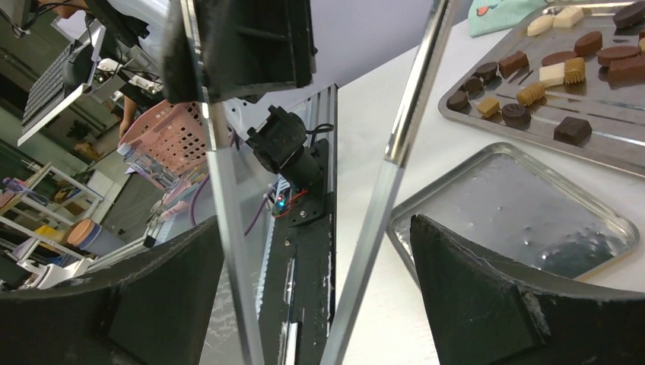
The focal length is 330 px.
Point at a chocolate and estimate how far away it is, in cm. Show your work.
Position in the image: (572, 132)
Edge pixels: (570, 144), (575, 118)
Apparent span = √((575 - 570)² + (144 - 118)²) = 26 px
Actual span ≈ 2.9 cm
Depth = focal length · actual span / apparent span = 330 · 2.9 / 26 = 36.8 cm
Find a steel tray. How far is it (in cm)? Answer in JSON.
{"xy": [503, 199], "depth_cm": 36.5}
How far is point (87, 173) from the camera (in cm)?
434.6
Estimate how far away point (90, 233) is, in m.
2.910
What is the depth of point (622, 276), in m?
0.266
